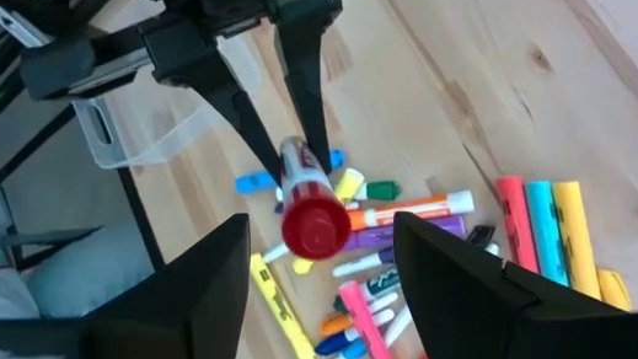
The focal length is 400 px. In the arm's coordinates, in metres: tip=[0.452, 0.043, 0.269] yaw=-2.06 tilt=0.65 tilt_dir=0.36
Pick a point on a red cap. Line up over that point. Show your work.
Red cap: pixel (315, 224)
Where the gripper would land: (332, 234)
Gap right in the image ≈ -0.001 m
Gap up in the image ≈ 0.004 m
Image right, in the arm's axes = (cos(yaw), sin(yaw)) = (cos(-2.06), sin(-2.06)) = (-0.470, -0.883)
Image up, in the arm's axes = (-sin(yaw), cos(yaw)) = (0.883, -0.470)
Move = gap right * image right + gap up * image up = -0.001 * (-0.470, -0.883) + 0.004 * (0.883, -0.470) = (0.004, -0.001) m
Goal = tip + move = (0.452, 0.043) + (0.004, -0.001) = (0.456, 0.042) m
Length of the move = sqrt(0.004^2 + (-0.001)^2) = 0.004 m
Lined up to begin with (within 0.02 m)? 0.004 < 0.02, so yes
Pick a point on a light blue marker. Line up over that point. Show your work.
Light blue marker: pixel (539, 187)
Where the gripper would land: (332, 234)
Gap right in the image ≈ 0.057 m
Gap up in the image ≈ 0.014 m
Image right, in the arm's axes = (cos(yaw), sin(yaw)) = (cos(-2.06), sin(-2.06)) = (-0.470, -0.883)
Image up, in the arm's axes = (-sin(yaw), cos(yaw)) = (0.883, -0.470)
Move = gap right * image right + gap up * image up = 0.057 * (-0.470, -0.883) + 0.014 * (0.883, -0.470) = (-0.014, -0.057) m
Goal = tip + move = (0.452, 0.043) + (-0.014, -0.057) = (0.438, -0.014) m
Length of the move = sqrt((-0.014)^2 + (-0.057)^2) = 0.059 m
Lined up to begin with (within 0.02 m)? 0.059 >= 0.02, so no
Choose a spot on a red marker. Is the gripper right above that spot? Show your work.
Red marker: pixel (509, 182)
Where the gripper would land: (332, 234)
Gap right in the image ≈ 0.037 m
Gap up in the image ≈ 0.018 m
Image right, in the arm's axes = (cos(yaw), sin(yaw)) = (cos(-2.06), sin(-2.06)) = (-0.470, -0.883)
Image up, in the arm's axes = (-sin(yaw), cos(yaw)) = (0.883, -0.470)
Move = gap right * image right + gap up * image up = 0.037 * (-0.470, -0.883) + 0.018 * (0.883, -0.470) = (-0.001, -0.041) m
Goal = tip + move = (0.452, 0.043) + (-0.001, -0.041) = (0.451, 0.002) m
Length of the move = sqrt((-0.001)^2 + (-0.041)^2) = 0.041 m
Lined up (within 0.02 m)? 0.041 >= 0.02, so no
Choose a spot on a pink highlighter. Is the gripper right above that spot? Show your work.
Pink highlighter: pixel (350, 293)
Where the gripper would land: (332, 234)
Gap right in the image ≈ -0.088 m (as if seen from straight overhead; perspective puts the point's pixel right of the landing spot)
Gap up in the image ≈ -0.080 m
Image right, in the arm's axes = (cos(yaw), sin(yaw)) = (cos(-2.06), sin(-2.06)) = (-0.470, -0.883)
Image up, in the arm's axes = (-sin(yaw), cos(yaw)) = (0.883, -0.470)
Move = gap right * image right + gap up * image up = -0.088 * (-0.470, -0.883) + (-0.080) * (0.883, -0.470) = (-0.029, 0.115) m
Goal = tip + move = (0.452, 0.043) + (-0.029, 0.115) = (0.423, 0.158) m
Length of the move = sqrt((-0.029)^2 + 0.115^2) = 0.119 m
Lined up (within 0.02 m)? 0.119 >= 0.02, so no
